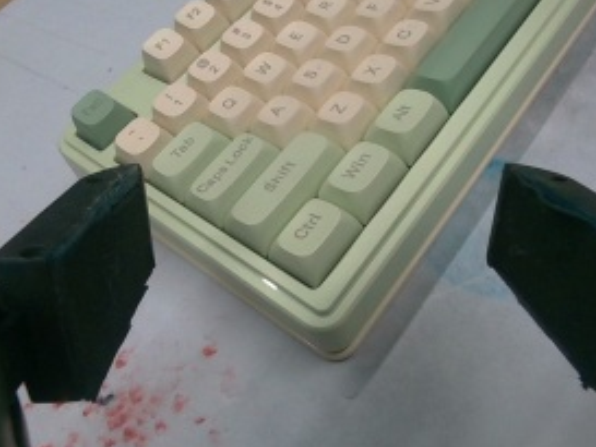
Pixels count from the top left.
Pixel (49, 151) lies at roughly 237 millimetres from the camera.
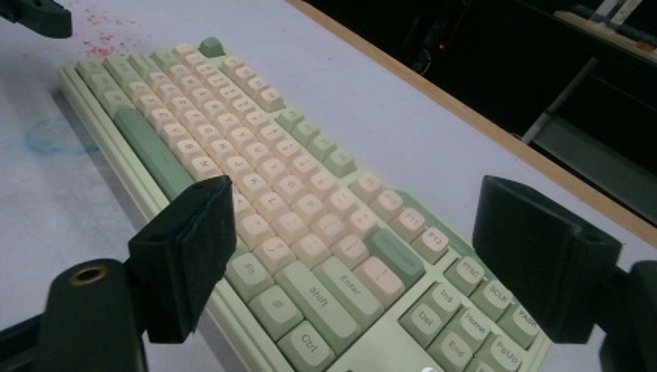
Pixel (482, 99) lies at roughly 1704 millimetres from the camera.
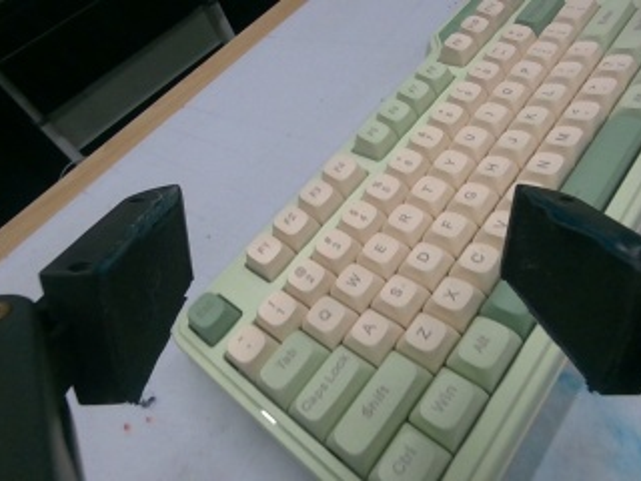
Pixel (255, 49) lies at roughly 446 millimetres from the camera.
